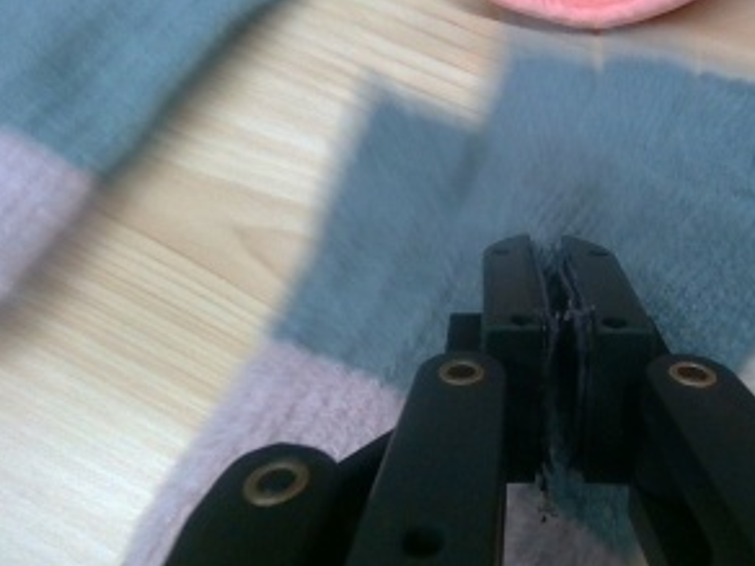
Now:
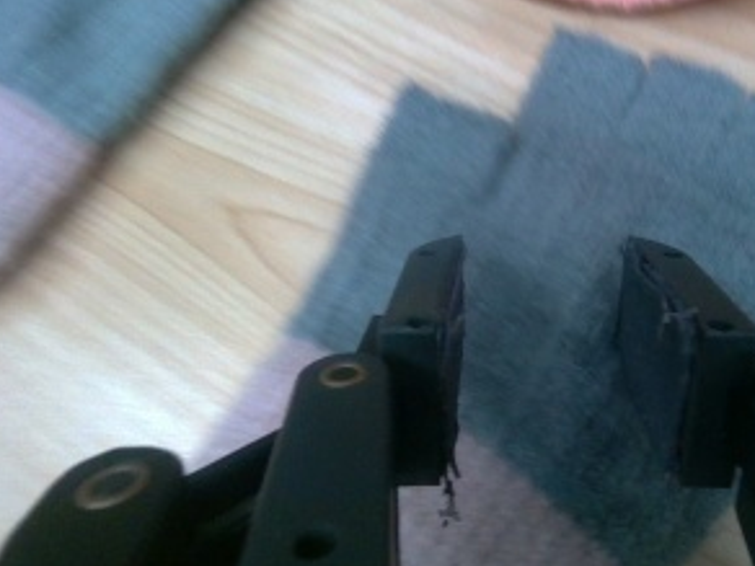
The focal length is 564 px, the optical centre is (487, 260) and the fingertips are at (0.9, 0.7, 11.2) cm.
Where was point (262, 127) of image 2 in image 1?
[265, 152]
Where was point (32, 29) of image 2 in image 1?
[29, 70]
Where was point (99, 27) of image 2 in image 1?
[97, 67]
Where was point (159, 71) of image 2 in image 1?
[158, 105]
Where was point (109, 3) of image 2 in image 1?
[104, 43]
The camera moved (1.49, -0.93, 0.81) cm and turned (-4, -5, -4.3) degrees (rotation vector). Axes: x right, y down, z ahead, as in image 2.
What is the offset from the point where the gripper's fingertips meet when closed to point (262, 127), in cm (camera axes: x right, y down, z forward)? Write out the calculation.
Same point in image 1: (265, 152)
Lens distortion: small
Corrected for the turn = (265, 152) rotated by (4, 5, 4.3) degrees = (327, 100)
Shift in x = 327 − 262 = 65 px
Pixels from centre = 327 − 487 = -160 px
Depth = (focal length × move right − pixels from centre × move ahead) / shift = (564 × 1.49 − (-160) × 0.81) / 65 = (840.36 − (-129.6)) / 65 = 969.96 / 65 = 14.9 cm
Right of the camera = (x − centre x) × depth / focal length = (262 − 487) × 14.9 / 564 = -5.9 cm
Down from the camera = (y − centre y) × depth / focal length = (127 − 260) × 14.9 / 564 = -3.5 cm
From the fingertips = (right, down, depth) − fingertips = (-5.9, -3.5, 14.9) − (0.9, 0.7, 11.2) = (-6.8, -4.2, 3.7) cm
Would the fingertips close on that exact spot? no
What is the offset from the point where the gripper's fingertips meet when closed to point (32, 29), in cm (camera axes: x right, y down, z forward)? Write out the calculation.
Same point in image 1: (29, 70)
Lens distortion: small
Corrected for the turn = (29, 70) rotated by (4, 5, 4.3) degrees = (110, 7)
Shift in x = 110 − 32 = 78 px
Pixels from centre = 110 − 487 = -377 px
Depth = (focal length × move right − pixels from centre × move ahead) / shift = (564 × 1.49 − (-377) × 0.81) / 78 = (840.36 − (-305.37)) / 78 = 1145.73 / 78 = 14.7 cm
Right of the camera = (x − centre x) × depth / focal length = (32 − 487) × 14.7 / 564 = -11.9 cm
Down from the camera = (y − centre y) × depth / focal length = (29 − 260) × 14.7 / 564 = -6.0 cm
From the fingertips = (right, down, depth) − fingertips = (-11.9, -6.0, 14.7) − (0.9, 0.7, 11.2) = (-12.8, -6.7, 3.5) cm
Would the fingertips close on that exact spot? no
